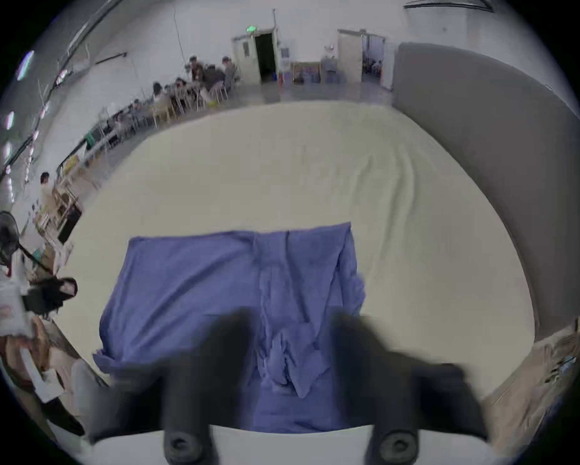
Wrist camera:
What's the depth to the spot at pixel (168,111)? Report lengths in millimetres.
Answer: 3466
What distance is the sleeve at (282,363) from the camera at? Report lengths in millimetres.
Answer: 207
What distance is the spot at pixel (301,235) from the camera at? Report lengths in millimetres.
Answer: 320
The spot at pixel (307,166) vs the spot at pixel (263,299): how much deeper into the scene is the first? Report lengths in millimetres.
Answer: 204
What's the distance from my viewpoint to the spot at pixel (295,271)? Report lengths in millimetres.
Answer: 287
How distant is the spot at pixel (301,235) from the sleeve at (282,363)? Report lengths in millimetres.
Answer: 214
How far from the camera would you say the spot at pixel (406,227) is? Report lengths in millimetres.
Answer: 329
